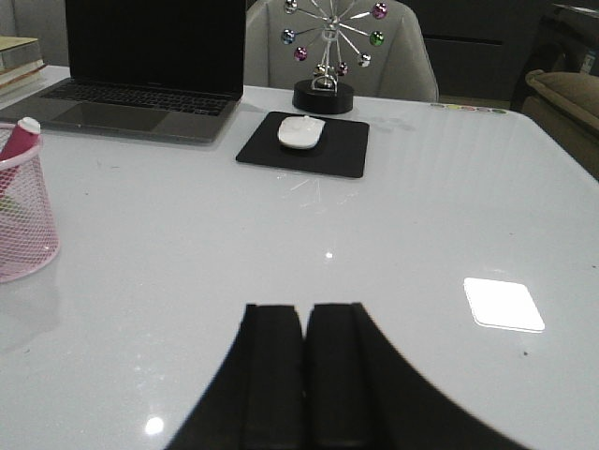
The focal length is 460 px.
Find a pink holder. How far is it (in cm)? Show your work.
Location: (30, 244)
Endpoints: (29, 149), (29, 273)
Size in the image = 273 - 149 = 124 px
True size ~ 10.0 cm
Depth = focal length * true size / size in the image = 460 * 10.0 / 124 = 37.1 cm
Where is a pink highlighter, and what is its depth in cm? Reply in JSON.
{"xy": [23, 136], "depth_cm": 33.6}
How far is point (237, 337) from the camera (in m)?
0.10
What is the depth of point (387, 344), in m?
0.10
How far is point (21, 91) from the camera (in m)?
0.75
